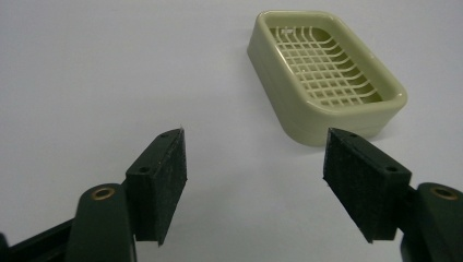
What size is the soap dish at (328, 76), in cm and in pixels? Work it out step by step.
Physical size: about 13.1 cm
Edge pixels: (258, 16), (370, 137)
Size in the image = sqrt((370 - 258)^2 + (137 - 16)^2) = 165 px
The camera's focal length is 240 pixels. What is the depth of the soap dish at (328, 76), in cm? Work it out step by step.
Distance = focal length * physical size / size in the image = 240 * 13.1 / 165 = 19.1 cm
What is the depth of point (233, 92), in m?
0.187
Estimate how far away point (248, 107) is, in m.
0.180
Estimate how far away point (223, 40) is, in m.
0.226
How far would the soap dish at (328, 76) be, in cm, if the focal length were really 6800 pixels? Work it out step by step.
Distance = focal length * physical size / size in the image = 6800 * 13.1 / 165 = 539.9 cm
